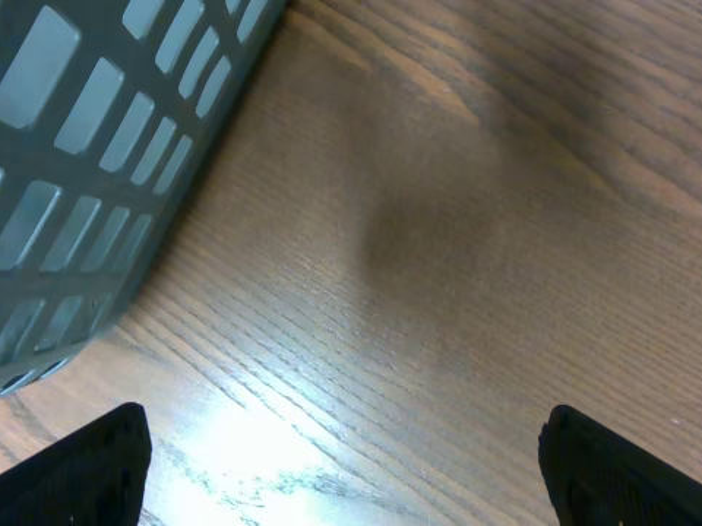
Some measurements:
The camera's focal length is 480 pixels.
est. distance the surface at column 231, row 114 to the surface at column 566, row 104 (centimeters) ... 17
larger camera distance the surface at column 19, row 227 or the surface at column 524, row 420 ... surface at column 524, row 420
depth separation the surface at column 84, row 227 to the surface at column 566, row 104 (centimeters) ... 9
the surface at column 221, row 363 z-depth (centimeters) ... 24
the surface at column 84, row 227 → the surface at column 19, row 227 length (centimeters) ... 3
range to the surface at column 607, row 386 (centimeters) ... 23
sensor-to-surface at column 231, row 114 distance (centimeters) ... 25
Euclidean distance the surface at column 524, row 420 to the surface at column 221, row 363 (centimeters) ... 15
